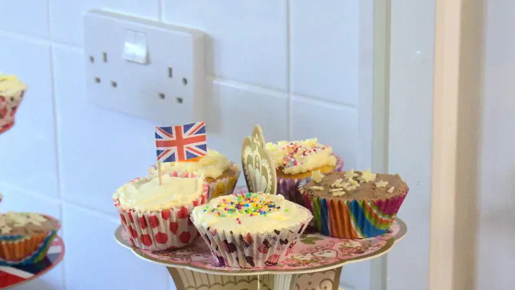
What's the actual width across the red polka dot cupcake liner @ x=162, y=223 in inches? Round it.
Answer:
2
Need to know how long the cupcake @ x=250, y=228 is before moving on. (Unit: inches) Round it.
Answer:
3
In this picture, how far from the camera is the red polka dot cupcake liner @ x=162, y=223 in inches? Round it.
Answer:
47
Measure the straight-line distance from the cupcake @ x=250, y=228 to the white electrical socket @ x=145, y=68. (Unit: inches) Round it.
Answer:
17
